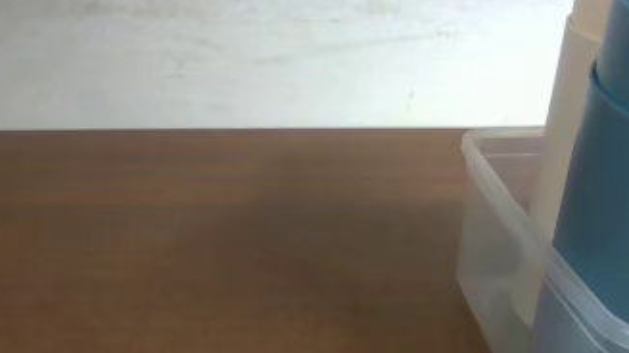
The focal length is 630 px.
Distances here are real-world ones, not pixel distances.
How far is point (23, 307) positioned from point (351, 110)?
378 mm

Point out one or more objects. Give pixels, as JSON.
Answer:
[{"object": "clear plastic container", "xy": [535, 315]}]

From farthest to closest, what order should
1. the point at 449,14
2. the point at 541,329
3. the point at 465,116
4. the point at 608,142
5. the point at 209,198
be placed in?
1. the point at 465,116
2. the point at 449,14
3. the point at 209,198
4. the point at 541,329
5. the point at 608,142

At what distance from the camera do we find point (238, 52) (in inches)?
23.82

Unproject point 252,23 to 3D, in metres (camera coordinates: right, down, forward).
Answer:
(-0.060, -0.144, 0.594)

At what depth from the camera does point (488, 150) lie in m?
0.37

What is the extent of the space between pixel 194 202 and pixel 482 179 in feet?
0.80

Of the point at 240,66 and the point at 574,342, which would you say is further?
the point at 240,66

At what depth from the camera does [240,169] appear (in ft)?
1.80

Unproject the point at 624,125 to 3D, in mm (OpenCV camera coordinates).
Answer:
(100, -16, 214)

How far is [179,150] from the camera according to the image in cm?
57.8

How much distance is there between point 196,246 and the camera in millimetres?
438

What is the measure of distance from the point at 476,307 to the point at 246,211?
192 mm

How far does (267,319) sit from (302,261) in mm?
65

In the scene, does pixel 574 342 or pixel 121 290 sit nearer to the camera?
pixel 574 342

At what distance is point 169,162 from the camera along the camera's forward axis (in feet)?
1.83

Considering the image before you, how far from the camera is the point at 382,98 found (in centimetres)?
63.8

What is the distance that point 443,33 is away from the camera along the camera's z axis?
613 mm
